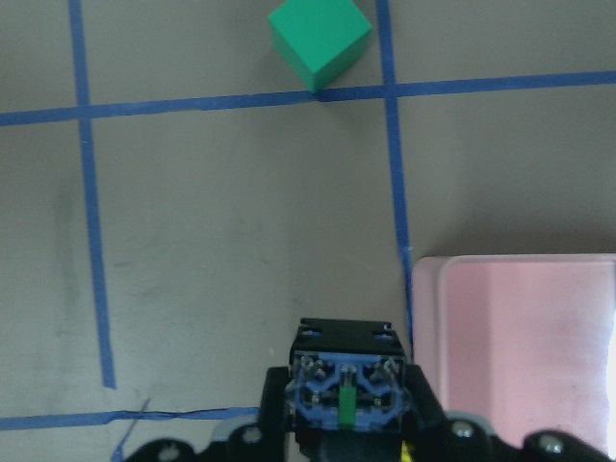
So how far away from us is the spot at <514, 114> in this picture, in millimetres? approximately 339 millimetres
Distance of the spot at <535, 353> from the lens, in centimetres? approximately 34.3 centimetres
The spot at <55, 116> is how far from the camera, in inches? approximately 13.5 inches
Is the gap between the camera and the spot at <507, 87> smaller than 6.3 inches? no
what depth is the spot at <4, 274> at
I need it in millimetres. approximately 346 millimetres
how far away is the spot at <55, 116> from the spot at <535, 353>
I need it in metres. approximately 0.411 metres
